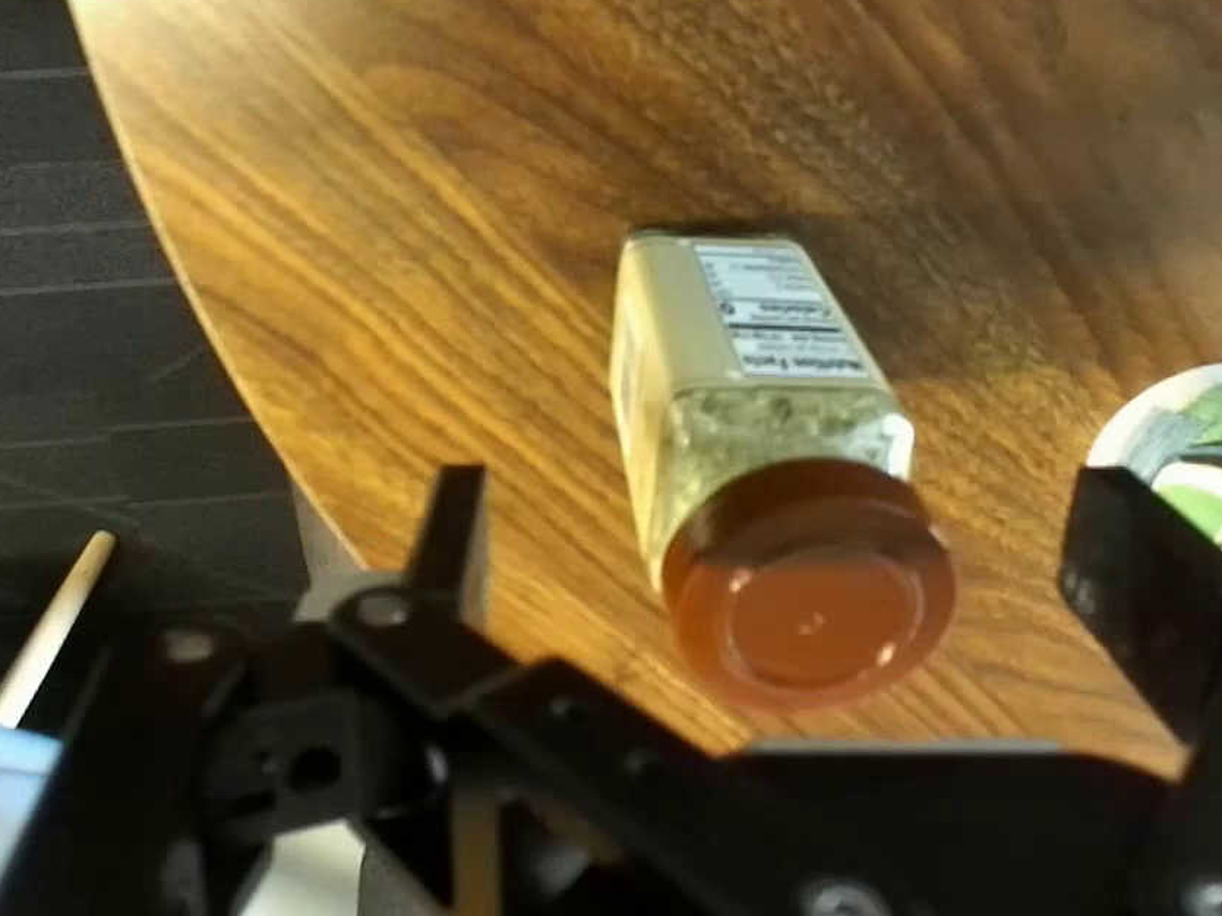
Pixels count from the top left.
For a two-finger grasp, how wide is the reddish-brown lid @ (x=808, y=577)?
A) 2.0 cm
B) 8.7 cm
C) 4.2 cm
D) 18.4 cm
C) 4.2 cm
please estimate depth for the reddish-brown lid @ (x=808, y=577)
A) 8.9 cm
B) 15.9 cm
B) 15.9 cm
